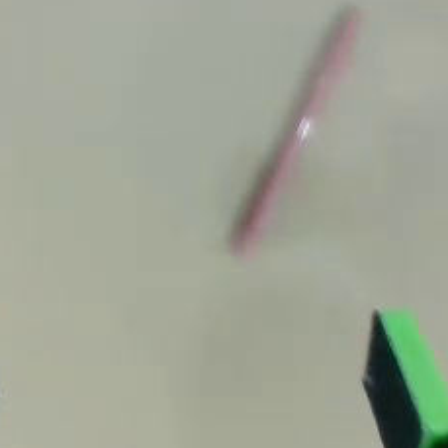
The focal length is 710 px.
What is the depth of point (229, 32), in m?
0.357
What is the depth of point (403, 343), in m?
0.122
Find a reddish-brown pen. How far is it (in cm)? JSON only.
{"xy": [331, 61], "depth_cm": 35.1}
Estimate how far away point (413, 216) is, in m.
0.360
